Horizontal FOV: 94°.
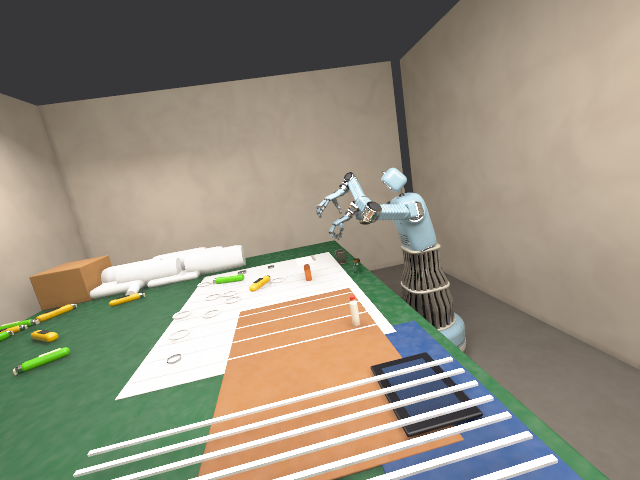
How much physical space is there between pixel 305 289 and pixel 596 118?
1905 millimetres

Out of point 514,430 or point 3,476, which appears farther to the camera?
point 3,476

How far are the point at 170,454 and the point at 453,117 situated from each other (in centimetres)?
321.5

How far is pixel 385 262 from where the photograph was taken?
4145 millimetres

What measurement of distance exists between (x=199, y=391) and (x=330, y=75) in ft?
11.923

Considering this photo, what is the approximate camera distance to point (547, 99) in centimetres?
192.8

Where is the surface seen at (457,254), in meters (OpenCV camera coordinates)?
(1.509, 0.159, 3.281)

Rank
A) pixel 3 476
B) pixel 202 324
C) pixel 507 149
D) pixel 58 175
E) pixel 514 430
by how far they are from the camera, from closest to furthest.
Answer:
pixel 514 430 < pixel 3 476 < pixel 202 324 < pixel 507 149 < pixel 58 175

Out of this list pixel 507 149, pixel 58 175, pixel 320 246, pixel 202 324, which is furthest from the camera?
pixel 58 175

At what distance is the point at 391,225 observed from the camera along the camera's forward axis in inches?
159.94

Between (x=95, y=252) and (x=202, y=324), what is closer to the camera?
(x=202, y=324)

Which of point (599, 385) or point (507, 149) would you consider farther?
point (507, 149)

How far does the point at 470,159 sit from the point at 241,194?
2.541m

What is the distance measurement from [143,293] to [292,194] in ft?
6.843

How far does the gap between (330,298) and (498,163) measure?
1.888m

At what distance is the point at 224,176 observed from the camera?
3617mm

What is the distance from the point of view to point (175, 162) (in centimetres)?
350.6

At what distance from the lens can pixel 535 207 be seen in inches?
85.66

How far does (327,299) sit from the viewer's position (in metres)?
1.588

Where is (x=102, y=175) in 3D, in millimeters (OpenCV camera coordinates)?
(-2482, -736, 3411)

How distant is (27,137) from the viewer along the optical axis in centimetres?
298.1

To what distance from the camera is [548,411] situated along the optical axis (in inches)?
60.61

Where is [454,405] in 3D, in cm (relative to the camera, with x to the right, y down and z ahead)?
(32.0, 39.3, 71.1)
